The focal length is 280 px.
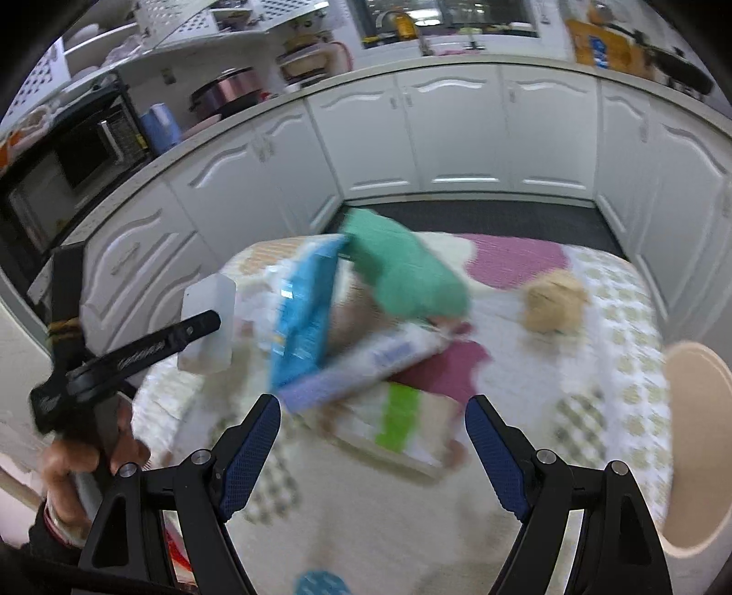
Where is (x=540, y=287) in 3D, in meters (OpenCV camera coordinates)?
(0.129, -0.028, 0.182)

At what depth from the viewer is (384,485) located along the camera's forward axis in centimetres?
16.4

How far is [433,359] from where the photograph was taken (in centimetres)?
21.6

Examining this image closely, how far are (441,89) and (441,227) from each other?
0.650m

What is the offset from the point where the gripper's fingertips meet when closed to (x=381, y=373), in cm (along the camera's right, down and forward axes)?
(0.7, -0.4, 5.8)

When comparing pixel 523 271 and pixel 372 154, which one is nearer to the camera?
pixel 523 271

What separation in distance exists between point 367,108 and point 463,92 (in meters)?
0.447

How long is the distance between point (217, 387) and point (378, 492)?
0.197 meters

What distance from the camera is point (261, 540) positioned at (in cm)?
15.2

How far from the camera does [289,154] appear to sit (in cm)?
102.3

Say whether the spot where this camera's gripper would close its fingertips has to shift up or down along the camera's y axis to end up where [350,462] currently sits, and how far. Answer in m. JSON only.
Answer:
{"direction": "down", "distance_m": 0.060}

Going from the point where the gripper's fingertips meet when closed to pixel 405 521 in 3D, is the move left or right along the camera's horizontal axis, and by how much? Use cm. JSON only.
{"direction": "right", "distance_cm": 2.2}

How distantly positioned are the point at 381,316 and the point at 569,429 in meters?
0.184

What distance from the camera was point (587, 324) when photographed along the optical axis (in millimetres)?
187

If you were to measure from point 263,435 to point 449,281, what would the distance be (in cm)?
16.5

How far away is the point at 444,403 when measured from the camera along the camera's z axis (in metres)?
0.171

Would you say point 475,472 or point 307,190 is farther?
point 307,190

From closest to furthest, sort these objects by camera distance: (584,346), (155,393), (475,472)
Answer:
(475,472), (584,346), (155,393)

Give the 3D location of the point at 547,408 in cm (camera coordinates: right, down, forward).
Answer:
(12.5, 5.9, 16.2)

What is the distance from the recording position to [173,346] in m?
0.148

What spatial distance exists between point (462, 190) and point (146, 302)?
139.3cm

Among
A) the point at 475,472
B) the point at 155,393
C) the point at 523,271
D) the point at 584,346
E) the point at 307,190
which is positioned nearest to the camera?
the point at 475,472

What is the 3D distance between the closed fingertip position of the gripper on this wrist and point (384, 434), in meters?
0.052

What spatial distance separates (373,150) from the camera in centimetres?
121.1

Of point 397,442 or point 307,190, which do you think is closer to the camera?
point 397,442

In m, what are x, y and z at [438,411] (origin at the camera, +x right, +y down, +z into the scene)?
(0.044, 0.055, 0.169)

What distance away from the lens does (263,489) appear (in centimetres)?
18.0
